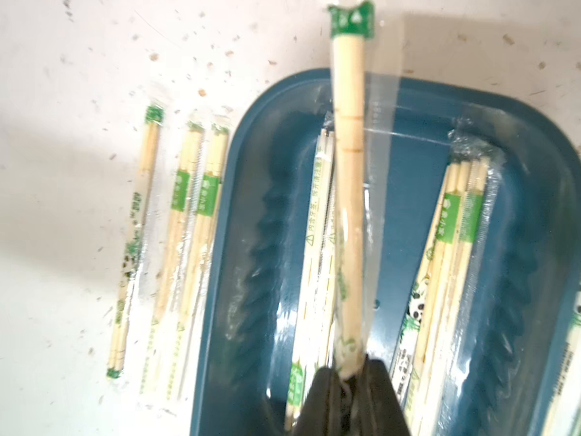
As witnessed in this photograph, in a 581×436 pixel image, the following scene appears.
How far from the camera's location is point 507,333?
6.38 inches

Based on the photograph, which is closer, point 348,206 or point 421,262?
point 348,206

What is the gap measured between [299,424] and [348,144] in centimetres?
6.0

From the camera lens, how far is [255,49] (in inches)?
8.67

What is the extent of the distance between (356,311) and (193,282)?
7.58 inches

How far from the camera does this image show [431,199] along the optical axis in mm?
186

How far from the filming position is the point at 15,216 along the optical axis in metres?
0.302

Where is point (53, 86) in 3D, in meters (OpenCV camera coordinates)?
(-0.175, -0.093, 0.276)

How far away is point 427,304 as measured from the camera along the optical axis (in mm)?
190

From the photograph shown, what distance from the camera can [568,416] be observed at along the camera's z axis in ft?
0.593

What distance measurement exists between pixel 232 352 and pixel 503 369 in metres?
0.152

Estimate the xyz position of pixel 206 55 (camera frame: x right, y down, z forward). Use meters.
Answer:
(-0.056, -0.105, 0.232)

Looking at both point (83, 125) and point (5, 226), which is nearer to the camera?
point (83, 125)

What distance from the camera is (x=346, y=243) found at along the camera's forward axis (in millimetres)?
81

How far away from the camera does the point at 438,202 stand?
18.5 cm

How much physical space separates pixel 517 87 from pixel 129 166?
10.52 inches

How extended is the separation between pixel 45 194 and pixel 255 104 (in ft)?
0.722

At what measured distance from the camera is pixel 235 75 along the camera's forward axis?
0.745 feet

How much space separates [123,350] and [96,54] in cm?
20.9

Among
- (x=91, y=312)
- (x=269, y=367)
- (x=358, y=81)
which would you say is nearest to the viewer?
(x=358, y=81)

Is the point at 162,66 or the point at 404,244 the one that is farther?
the point at 162,66

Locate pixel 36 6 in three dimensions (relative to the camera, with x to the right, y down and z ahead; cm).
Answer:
(-18.7, -14.9, 27.3)

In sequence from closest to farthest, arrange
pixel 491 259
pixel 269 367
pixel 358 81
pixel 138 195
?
pixel 358 81
pixel 491 259
pixel 269 367
pixel 138 195
